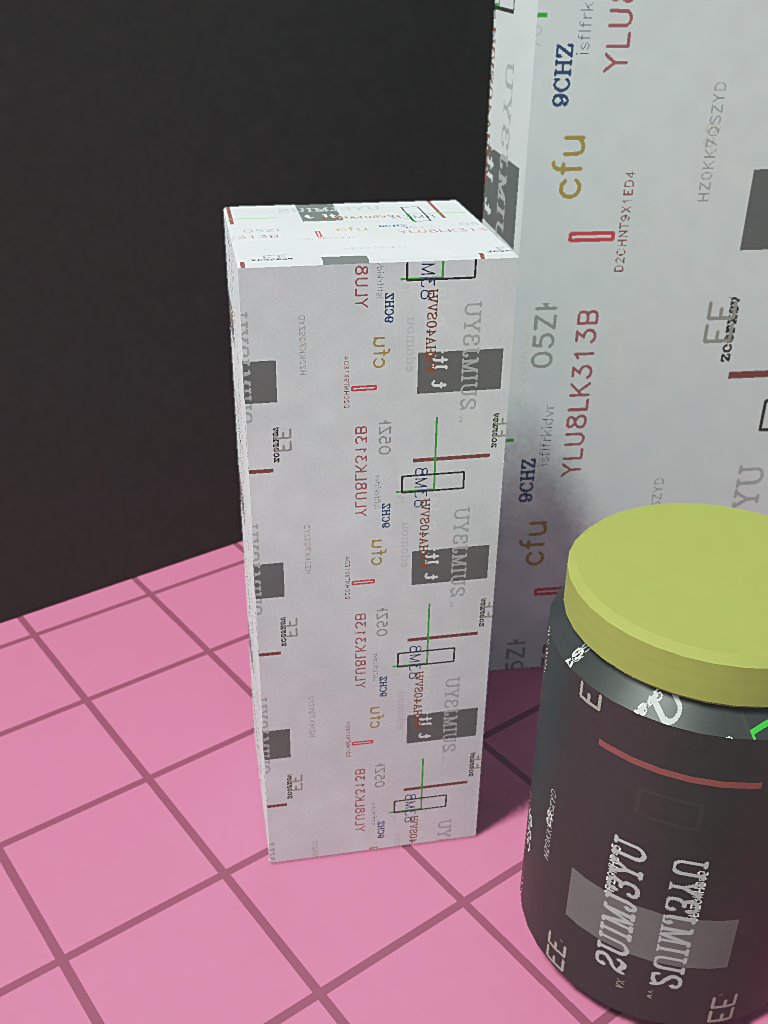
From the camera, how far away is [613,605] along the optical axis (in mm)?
260

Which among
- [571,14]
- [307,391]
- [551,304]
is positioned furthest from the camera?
[551,304]

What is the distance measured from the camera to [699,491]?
420 mm

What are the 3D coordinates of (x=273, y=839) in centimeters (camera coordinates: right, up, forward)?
(-3.7, -10.8, 34.9)

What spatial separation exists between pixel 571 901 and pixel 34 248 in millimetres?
312

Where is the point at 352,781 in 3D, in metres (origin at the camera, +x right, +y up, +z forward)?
(-0.010, -0.088, 0.343)

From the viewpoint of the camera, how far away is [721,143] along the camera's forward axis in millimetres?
354

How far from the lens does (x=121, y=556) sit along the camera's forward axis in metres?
0.501

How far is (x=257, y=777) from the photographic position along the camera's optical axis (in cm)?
39.0

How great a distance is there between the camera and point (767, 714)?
24.8 centimetres

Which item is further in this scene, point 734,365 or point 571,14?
point 734,365

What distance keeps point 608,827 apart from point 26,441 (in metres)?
0.295

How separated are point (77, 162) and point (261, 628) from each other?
0.721ft

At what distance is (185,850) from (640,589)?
7.40 inches

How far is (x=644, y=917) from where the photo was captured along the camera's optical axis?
0.281m

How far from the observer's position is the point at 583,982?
0.305 meters

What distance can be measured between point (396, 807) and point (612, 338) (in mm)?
183

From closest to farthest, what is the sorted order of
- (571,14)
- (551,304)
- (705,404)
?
(571,14)
(551,304)
(705,404)

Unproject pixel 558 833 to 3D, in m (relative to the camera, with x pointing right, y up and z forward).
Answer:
(0.049, -0.090, 0.294)

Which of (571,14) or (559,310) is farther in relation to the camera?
(559,310)

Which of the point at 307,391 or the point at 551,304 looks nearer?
the point at 307,391

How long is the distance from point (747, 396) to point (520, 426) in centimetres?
8.9

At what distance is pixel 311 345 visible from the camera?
0.884 feet
